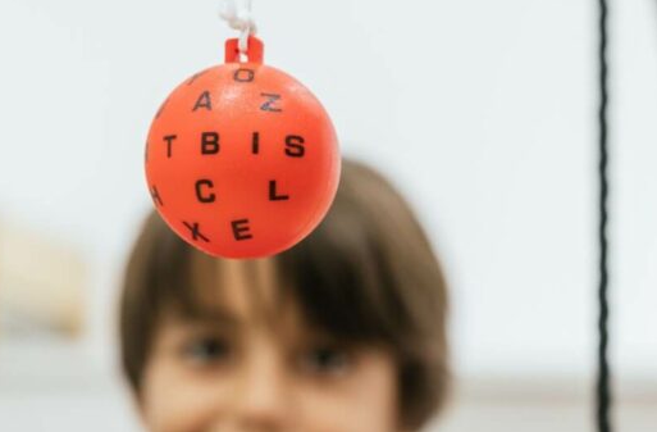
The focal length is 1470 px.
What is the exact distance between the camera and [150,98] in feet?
5.61

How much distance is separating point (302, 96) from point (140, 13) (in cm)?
131

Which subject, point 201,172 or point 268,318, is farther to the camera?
point 268,318

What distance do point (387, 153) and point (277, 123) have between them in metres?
1.24

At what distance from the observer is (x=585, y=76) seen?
164 cm

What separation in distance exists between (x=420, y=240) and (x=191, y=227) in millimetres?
398

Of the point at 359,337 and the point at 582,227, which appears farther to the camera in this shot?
the point at 582,227

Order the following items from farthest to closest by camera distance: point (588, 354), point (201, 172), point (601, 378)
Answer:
point (588, 354)
point (601, 378)
point (201, 172)

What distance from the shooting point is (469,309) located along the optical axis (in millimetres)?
1650

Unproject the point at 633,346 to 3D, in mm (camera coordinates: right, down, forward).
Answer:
(322, 138, 1588)

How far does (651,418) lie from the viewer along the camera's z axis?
1236 millimetres

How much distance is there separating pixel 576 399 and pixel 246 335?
0.55 meters

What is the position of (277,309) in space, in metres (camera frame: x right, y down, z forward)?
(-0.03, 0.05, 0.74)

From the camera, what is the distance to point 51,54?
174 cm

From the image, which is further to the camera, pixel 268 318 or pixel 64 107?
pixel 64 107

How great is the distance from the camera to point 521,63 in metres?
1.66

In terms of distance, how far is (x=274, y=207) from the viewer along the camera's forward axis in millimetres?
413

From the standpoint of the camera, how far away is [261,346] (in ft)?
2.46

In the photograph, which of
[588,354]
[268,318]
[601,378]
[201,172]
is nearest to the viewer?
[201,172]

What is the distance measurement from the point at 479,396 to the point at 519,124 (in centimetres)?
49

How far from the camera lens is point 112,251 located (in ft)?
5.58

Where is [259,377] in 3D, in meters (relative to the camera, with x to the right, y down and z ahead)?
(-0.03, 0.08, 0.74)

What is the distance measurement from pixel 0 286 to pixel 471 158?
1.87 ft
